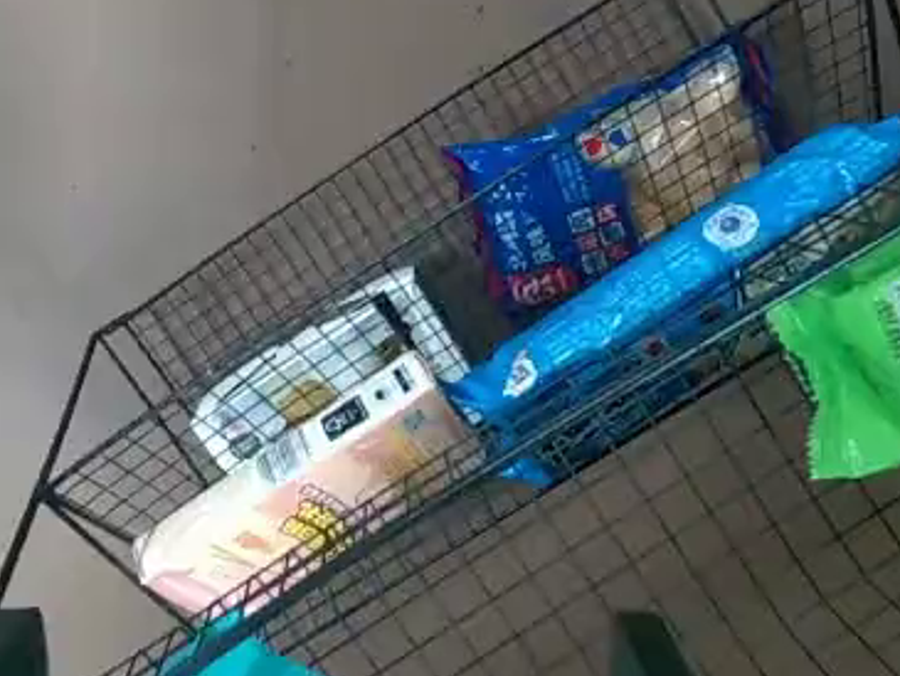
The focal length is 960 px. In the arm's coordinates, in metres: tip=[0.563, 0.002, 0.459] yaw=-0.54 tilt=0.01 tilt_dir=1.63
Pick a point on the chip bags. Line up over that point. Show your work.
Chip bags: at (597, 196)
Where the gripper would land: (381, 308)
Offset right in the picture ~ 0.124 m
Offset up in the picture ~ 0.063 m
Picture right, in the arm's axes = (cos(yaw), sin(yaw)) = (cos(-0.54), sin(-0.54)) = (0.858, -0.514)
Picture up, in the arm's axes = (-sin(yaw), cos(yaw)) = (0.514, 0.858)
Move = offset right * picture right + offset up * picture up = 0.124 * (0.858, -0.514) + 0.063 * (0.514, 0.858) = (0.139, -0.010) m
Target = tip + move = (0.563, 0.002) + (0.139, -0.010) = (0.702, -0.008) m
Distance to move = sqrt(0.139**2 + (-0.010)**2) = 0.139 m
Lined up before moving (within 0.02 m)? 0.139 >= 0.02, so no
